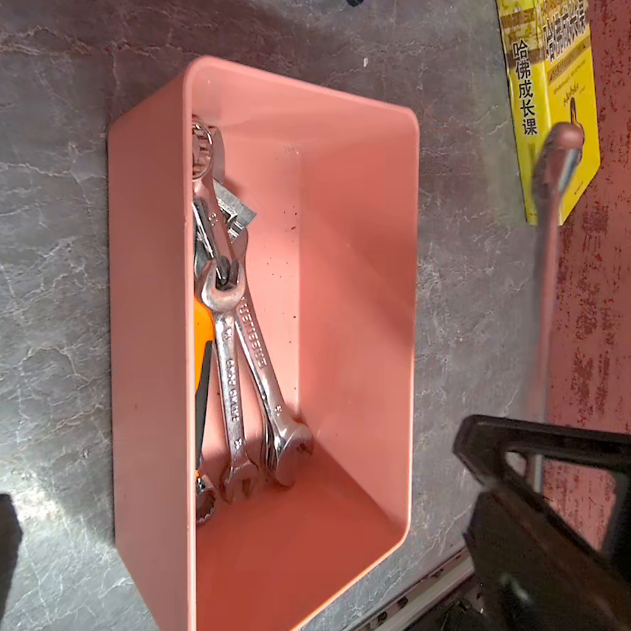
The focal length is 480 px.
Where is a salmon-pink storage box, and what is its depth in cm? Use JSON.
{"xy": [233, 579], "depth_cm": 24.4}
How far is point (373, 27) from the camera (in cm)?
37.7
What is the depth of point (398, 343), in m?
0.278
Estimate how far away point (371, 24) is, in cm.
37.5
